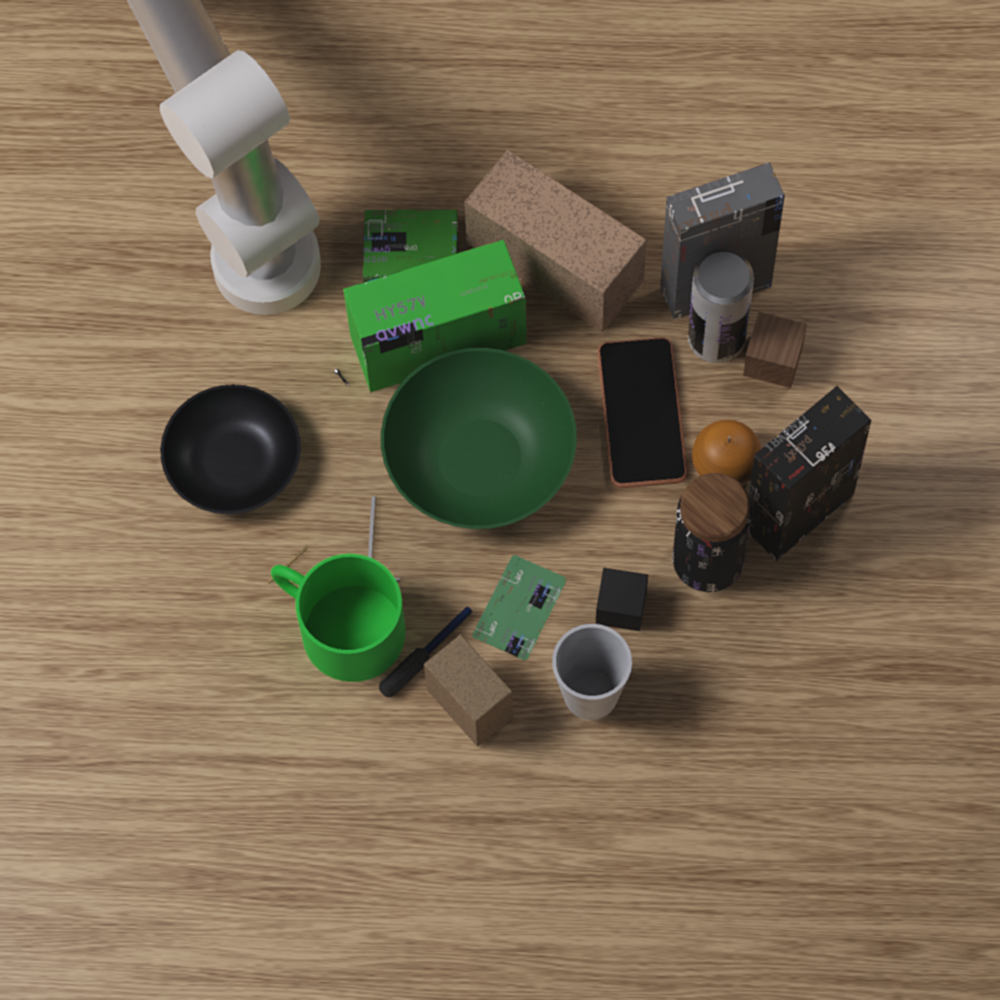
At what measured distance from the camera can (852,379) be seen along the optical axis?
2.876 m

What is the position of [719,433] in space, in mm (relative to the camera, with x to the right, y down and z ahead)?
(194, -59, 2798)

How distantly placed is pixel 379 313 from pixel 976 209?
0.577 meters

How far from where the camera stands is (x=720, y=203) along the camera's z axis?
8.982 feet

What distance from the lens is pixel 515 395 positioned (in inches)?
112.40

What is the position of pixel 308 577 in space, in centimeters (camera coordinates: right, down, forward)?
(-16.6, 6.7, 273.2)

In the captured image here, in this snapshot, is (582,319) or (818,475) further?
(582,319)

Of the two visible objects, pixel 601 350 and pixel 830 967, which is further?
pixel 601 350

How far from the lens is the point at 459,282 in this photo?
2.807 meters

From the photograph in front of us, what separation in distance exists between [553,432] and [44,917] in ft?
2.032

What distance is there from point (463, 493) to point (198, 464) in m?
0.241

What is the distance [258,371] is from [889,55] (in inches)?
26.52

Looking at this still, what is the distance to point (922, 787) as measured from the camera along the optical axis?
2733 mm

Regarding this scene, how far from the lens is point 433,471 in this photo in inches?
111.96

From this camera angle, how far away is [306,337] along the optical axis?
290.0 centimetres

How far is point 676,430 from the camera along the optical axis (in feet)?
9.354
